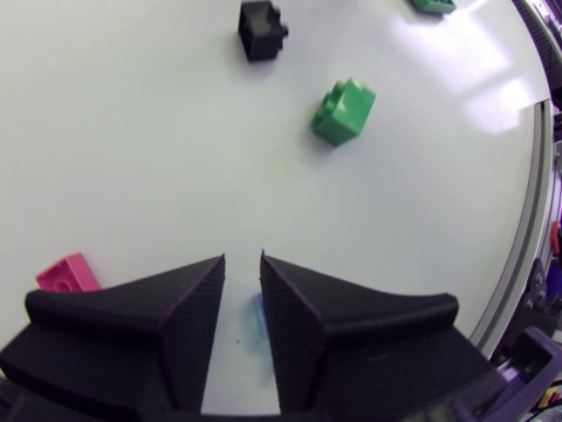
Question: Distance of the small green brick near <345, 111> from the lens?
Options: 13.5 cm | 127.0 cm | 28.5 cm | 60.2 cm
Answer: 13.5 cm

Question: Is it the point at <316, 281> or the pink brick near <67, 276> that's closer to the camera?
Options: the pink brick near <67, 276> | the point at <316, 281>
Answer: the point at <316, 281>

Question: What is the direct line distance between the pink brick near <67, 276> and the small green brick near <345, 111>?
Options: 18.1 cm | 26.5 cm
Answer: 18.1 cm

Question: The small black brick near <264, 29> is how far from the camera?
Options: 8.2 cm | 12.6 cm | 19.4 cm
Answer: 12.6 cm

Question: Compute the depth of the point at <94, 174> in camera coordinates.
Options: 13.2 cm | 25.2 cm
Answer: 13.2 cm

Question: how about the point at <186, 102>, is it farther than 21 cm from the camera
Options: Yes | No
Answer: No

